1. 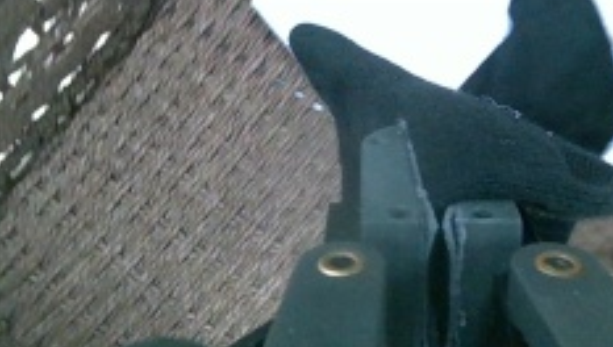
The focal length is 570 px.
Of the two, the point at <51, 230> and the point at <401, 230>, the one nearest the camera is the point at <401, 230>.
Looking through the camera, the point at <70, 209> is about 12 inches away.
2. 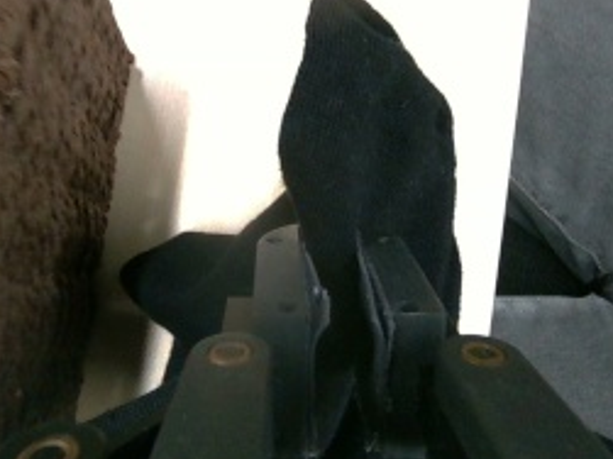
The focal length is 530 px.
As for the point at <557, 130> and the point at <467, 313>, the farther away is the point at <557, 130>.
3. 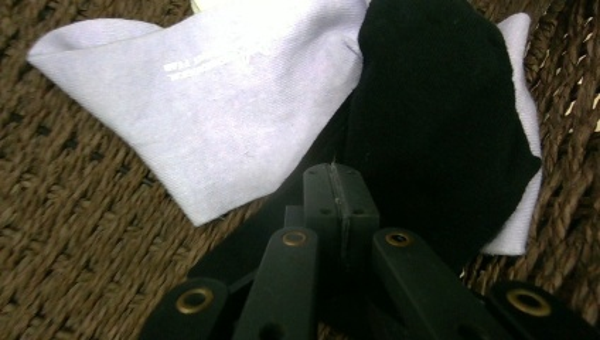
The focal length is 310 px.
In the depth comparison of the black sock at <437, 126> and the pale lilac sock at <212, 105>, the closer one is the black sock.
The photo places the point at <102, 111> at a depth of 5 inches.
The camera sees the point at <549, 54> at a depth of 6 inches.
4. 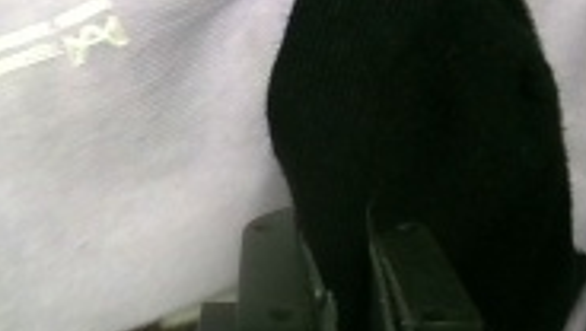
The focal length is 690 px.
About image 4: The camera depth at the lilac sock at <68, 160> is 6 inches.
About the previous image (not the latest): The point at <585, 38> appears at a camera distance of 5 inches.
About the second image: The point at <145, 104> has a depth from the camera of 8 inches.
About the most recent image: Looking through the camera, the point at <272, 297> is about 3 inches away.
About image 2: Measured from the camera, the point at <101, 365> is 8 inches away.
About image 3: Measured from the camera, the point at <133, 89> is 5 inches away.
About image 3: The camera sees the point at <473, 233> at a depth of 4 inches.
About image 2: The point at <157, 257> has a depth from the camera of 8 inches.
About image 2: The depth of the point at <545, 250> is 18 inches.
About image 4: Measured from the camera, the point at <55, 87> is 5 inches away.
